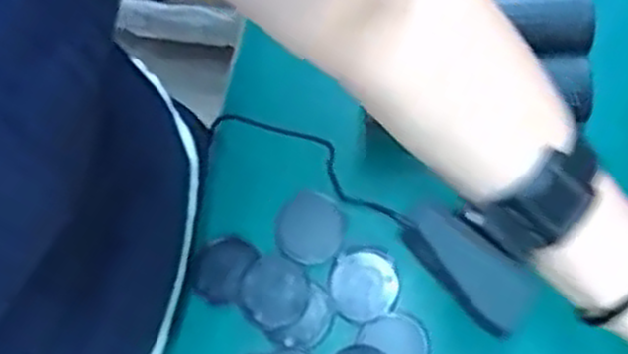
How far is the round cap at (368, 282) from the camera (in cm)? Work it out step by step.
Edge pixels: (361, 249), (361, 325)
Actual size: about 5.4 cm
Size in the image = 325 - 249 = 76 px
Focal length: about 780 px
Distance = focal length * actual size / size in the image = 780 * 5.4 / 76 = 55.4 cm
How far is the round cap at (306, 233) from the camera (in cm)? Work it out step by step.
Edge pixels: (310, 191), (310, 267)
Actual size: about 5.5 cm
Size in the image = 267 - 191 = 76 px
Distance = focal length * actual size / size in the image = 780 * 5.5 / 76 = 56.4 cm
